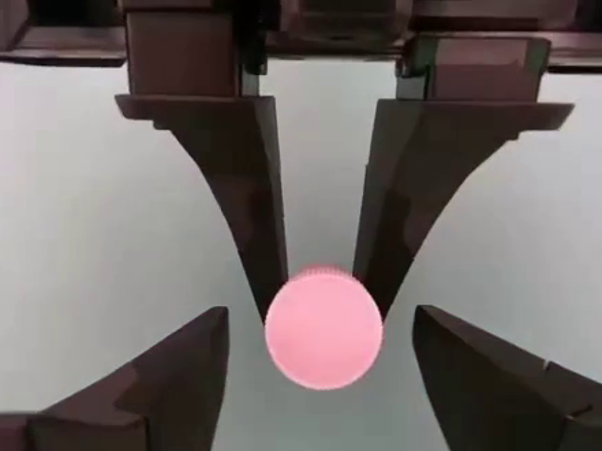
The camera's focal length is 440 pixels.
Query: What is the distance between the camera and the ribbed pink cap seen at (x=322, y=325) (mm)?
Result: 102
